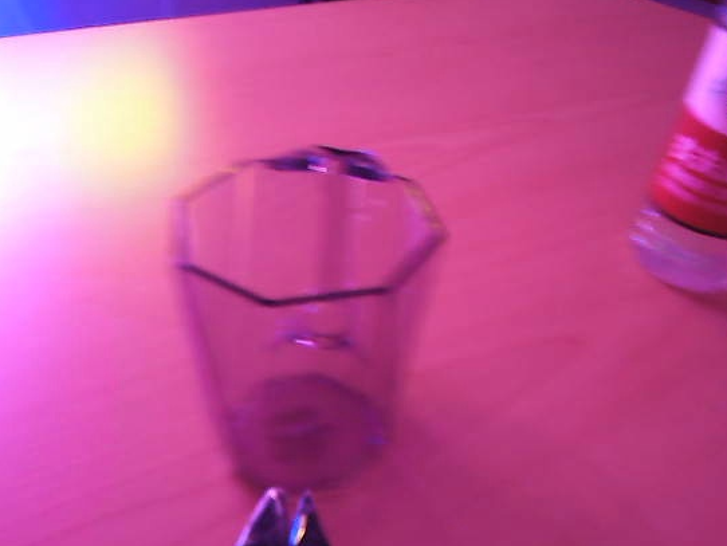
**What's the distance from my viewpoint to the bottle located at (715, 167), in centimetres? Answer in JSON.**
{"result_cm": 28.9}

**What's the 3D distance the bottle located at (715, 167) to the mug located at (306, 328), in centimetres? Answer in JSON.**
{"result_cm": 23.2}

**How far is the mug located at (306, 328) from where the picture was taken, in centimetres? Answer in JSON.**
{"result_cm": 15.7}

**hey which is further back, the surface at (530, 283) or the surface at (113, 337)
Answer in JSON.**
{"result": "surface at (530, 283)"}

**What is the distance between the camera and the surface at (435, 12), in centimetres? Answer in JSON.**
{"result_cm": 72.0}

